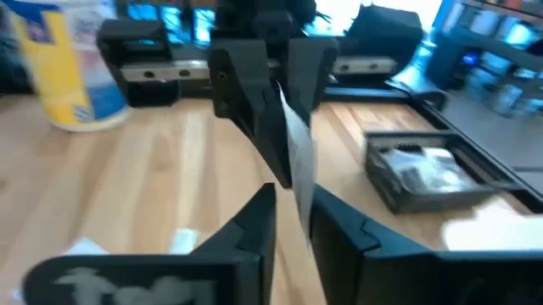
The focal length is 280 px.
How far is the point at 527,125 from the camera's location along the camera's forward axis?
262.0 centimetres

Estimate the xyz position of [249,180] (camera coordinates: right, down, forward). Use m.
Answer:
(-0.026, 0.036, 0.341)

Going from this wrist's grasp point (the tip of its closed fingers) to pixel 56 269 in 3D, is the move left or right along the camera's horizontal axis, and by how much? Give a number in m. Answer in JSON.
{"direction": "left", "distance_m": 0.038}

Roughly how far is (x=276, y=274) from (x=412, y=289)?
227 millimetres

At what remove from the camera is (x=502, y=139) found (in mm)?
2365

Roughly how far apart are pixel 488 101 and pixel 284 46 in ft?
11.917

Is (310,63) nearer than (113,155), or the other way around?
(310,63)

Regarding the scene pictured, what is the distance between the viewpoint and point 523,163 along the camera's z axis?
2.103 m

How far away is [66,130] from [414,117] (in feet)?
1.907

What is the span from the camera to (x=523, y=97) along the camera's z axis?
269.9 cm

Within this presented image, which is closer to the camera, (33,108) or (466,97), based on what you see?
(33,108)

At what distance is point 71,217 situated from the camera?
0.268 meters

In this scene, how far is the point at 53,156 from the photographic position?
13.06 inches

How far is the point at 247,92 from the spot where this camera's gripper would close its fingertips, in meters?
0.061

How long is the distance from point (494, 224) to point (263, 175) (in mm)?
232

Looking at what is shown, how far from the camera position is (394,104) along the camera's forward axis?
22.60 inches

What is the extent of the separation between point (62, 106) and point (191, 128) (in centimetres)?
16.1

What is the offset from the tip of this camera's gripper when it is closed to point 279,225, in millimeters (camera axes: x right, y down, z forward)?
(-1, 60, 183)

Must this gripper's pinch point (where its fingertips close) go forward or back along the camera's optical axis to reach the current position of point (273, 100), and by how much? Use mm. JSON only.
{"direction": "forward", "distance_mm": 31}

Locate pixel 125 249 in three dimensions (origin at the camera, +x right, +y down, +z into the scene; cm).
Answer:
(-13.1, 8.9, 24.9)

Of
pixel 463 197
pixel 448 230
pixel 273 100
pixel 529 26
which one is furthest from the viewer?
pixel 529 26

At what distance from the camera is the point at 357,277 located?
2.39 inches

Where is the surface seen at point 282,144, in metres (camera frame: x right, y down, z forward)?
(0.005, -0.003, 0.131)

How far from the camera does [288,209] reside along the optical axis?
31.2 centimetres

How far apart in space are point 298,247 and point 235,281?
0.830 ft

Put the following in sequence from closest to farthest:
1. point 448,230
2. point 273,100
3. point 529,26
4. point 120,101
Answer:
point 273,100
point 448,230
point 120,101
point 529,26

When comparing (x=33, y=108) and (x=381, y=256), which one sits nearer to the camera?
(x=381, y=256)
